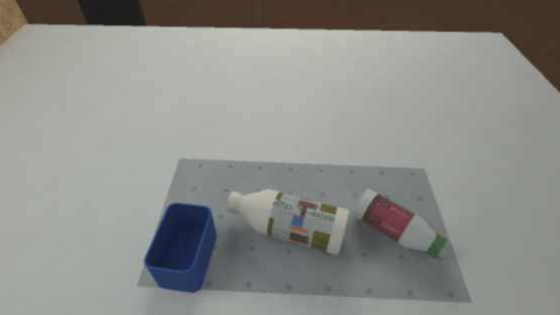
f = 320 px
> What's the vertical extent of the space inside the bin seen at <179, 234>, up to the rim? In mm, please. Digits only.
55
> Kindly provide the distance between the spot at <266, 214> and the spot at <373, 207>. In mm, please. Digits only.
148
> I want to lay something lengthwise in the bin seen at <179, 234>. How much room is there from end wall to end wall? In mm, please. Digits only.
89
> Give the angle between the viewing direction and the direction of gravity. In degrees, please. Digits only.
45
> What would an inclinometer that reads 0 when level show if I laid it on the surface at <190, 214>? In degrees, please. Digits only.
90
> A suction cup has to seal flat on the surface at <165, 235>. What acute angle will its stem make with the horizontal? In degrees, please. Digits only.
0
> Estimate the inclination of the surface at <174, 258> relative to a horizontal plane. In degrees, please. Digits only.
0
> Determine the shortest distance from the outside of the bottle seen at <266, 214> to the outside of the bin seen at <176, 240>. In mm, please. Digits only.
24
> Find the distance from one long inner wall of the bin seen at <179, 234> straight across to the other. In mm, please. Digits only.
55
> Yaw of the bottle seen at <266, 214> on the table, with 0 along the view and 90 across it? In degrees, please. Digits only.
74
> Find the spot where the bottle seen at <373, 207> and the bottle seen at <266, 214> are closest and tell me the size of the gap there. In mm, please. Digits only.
16
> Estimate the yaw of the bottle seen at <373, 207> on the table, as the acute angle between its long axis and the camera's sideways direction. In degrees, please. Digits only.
39
